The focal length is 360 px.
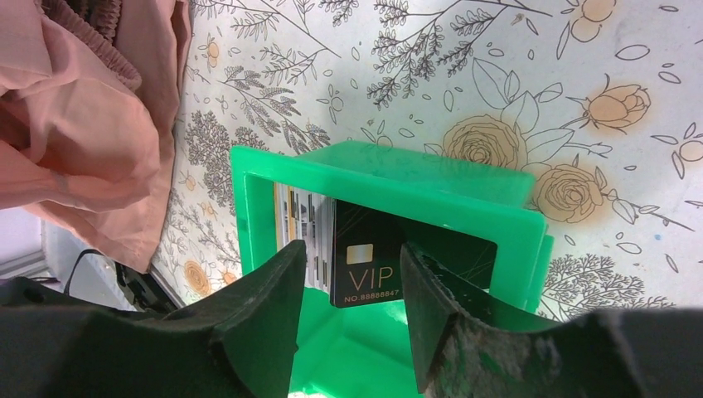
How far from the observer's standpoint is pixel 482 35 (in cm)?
15.4

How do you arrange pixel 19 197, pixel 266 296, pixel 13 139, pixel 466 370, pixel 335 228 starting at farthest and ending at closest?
pixel 13 139 → pixel 19 197 → pixel 335 228 → pixel 266 296 → pixel 466 370

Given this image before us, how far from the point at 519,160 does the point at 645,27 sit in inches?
2.49

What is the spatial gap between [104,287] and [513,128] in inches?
22.41

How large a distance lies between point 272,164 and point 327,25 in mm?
99

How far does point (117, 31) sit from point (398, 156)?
0.240m

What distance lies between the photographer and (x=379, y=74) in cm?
18.5

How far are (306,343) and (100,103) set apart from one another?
212 mm

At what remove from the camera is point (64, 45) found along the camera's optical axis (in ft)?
0.676

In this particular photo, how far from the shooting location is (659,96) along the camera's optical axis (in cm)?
13.0

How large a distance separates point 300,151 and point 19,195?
0.644 feet

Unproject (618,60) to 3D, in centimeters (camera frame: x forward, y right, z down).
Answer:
(13.3, 9.9, -5.4)

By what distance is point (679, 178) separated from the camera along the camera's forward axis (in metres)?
0.135

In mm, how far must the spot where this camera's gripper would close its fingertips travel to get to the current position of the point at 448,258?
38

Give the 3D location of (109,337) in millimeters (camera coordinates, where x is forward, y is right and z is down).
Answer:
(37, -25, 14)

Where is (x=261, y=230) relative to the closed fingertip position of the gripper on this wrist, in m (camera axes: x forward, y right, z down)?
(0.011, -0.041, -0.006)

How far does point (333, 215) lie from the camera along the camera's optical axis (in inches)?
5.51

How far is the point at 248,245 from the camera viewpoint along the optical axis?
0.161 meters

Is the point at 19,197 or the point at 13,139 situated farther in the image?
the point at 13,139

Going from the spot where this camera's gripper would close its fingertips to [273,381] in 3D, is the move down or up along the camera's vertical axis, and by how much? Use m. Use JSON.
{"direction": "down", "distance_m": 0.028}

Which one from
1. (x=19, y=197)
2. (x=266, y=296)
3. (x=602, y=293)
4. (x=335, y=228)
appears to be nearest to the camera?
(x=266, y=296)

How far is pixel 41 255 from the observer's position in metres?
0.620

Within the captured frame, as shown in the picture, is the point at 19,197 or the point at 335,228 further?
the point at 19,197

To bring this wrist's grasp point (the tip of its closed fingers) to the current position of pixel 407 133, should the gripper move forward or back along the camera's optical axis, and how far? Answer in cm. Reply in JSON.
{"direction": "forward", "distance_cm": 3.9}

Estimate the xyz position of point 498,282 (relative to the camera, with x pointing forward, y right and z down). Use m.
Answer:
(0.107, 0.043, 0.024)

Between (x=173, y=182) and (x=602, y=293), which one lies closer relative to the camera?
(x=602, y=293)

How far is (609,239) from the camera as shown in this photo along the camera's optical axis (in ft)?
0.505
